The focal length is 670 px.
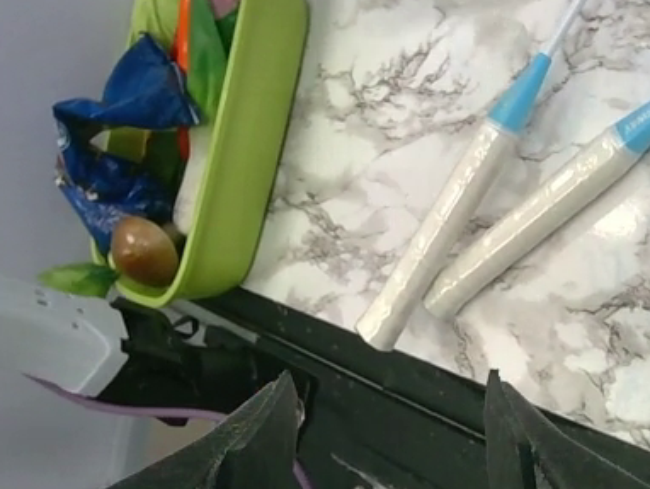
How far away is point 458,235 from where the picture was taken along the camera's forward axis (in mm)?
415

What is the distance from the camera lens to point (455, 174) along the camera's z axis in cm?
41.1

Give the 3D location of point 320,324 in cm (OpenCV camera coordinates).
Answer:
(-0.3, 6.9, 57.6)

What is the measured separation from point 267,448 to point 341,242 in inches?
17.51

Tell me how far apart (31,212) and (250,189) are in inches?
11.77

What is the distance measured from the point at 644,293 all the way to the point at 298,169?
36.8 centimetres

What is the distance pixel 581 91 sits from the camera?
1.304 feet

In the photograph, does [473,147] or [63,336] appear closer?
[473,147]

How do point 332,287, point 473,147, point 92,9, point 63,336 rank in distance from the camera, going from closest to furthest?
point 473,147
point 63,336
point 332,287
point 92,9

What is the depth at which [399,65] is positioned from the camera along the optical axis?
0.544m

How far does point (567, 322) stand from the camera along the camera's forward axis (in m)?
0.374

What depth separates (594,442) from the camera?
350 millimetres

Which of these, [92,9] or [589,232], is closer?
[589,232]

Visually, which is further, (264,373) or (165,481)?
(264,373)

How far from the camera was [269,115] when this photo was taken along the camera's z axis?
638 mm

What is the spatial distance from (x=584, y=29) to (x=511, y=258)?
0.146 m

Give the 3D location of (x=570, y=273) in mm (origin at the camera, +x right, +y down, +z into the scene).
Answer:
(145, 17, 380)

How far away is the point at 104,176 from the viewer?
26.05 inches

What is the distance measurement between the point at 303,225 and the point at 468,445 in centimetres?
26.9

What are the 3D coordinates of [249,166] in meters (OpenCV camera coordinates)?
(-0.067, -0.070, 0.635)

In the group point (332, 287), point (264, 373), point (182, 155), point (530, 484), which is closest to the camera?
point (530, 484)

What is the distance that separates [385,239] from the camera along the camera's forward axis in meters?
0.521

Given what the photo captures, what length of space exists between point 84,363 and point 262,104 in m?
0.274
